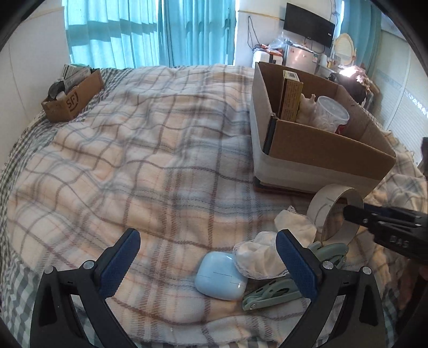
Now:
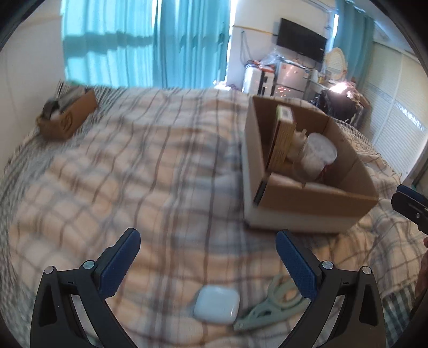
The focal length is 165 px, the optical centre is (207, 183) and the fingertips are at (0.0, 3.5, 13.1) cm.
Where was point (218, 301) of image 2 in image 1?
[223, 271]
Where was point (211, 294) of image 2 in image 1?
[216, 262]
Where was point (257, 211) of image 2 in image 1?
[267, 165]
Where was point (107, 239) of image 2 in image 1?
[105, 200]
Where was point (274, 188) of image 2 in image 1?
[285, 127]
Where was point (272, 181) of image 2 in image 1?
[281, 122]
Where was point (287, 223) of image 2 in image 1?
[300, 180]
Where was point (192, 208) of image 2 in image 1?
[197, 166]
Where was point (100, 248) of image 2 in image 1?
[97, 209]
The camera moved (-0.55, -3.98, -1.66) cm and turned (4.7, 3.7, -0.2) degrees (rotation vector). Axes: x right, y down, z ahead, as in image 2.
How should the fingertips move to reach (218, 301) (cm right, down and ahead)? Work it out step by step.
Match in image 1: (223, 271)
Lens distortion: too large to triangulate
Depth ~ 15.1 cm
Right of the camera ~ 1.2 cm
Down from the camera ~ 13.3 cm
Offset = (right, down, depth) - fingertips = (1.2, 13.3, 15.1) - (0.0, 3.5, 13.1) = (1.2, 9.8, 2.0) cm
Between the fingers? no
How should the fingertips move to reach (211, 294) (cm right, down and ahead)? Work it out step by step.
Match in image 1: (216, 262)
Lens distortion: too large to triangulate
Depth ~ 16.0 cm
Right of the camera ~ 0.5 cm
Down from the camera ~ 12.9 cm
Offset = (right, down, depth) - fingertips = (0.5, 12.9, 16.0) - (0.0, 3.5, 13.1) = (0.5, 9.4, 2.9) cm
Between the fingers? no
